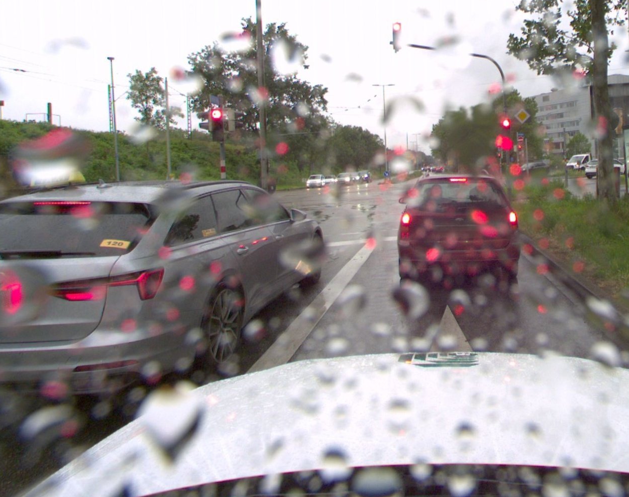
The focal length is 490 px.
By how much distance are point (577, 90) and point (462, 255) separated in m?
2.96

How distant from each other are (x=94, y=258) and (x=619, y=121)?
641 cm

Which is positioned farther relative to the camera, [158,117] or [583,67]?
[158,117]

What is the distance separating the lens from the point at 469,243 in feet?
19.4

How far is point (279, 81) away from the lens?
61.9m

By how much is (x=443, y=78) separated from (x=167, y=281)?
1428 cm

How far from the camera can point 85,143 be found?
4624 centimetres

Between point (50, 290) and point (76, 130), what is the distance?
163 ft

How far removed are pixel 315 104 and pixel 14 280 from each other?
66.9 meters

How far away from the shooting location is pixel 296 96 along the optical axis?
226 ft

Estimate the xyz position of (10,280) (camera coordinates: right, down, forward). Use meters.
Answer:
(-1.73, 0.15, 3.49)

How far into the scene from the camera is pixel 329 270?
7599mm

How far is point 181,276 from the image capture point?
3.61 metres

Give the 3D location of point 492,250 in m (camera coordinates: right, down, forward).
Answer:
(2.23, 0.05, 5.84)

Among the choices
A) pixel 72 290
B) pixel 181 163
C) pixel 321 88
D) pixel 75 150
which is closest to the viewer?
pixel 72 290

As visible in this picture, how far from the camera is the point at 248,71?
6193 centimetres

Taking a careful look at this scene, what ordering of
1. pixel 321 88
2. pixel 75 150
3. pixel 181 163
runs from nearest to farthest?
pixel 75 150, pixel 181 163, pixel 321 88

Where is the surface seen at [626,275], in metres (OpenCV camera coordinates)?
(4.43, 0.45, 6.28)

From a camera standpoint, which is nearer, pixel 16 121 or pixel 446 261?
pixel 446 261

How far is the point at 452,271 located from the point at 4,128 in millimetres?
40459

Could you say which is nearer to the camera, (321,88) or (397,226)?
(397,226)

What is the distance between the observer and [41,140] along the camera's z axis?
4074cm

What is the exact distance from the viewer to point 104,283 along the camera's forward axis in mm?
3391
